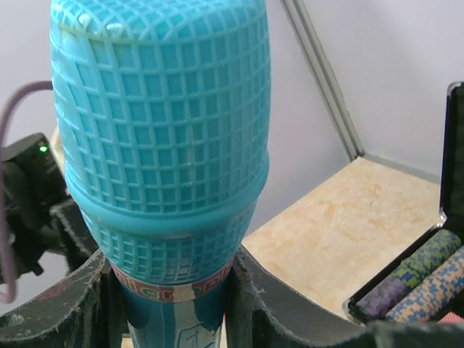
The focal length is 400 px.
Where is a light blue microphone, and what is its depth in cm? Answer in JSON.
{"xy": [159, 30], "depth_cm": 6.0}
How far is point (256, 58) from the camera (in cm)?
7.0
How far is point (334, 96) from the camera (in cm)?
89.8
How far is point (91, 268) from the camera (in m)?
0.11
